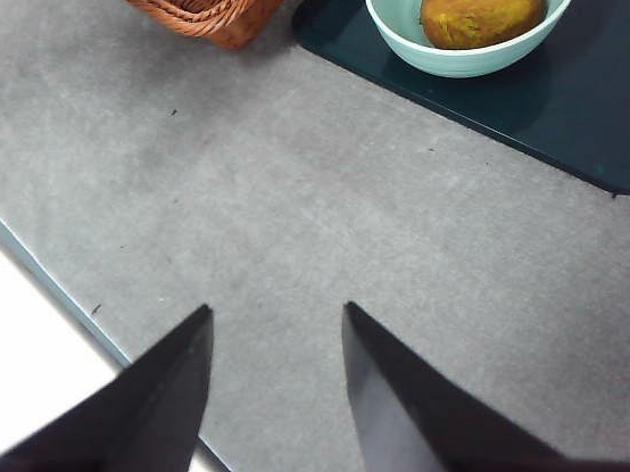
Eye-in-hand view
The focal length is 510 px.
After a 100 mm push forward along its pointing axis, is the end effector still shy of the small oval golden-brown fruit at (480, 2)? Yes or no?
yes
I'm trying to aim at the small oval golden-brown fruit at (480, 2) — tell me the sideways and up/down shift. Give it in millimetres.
119 mm right, then 69 mm up
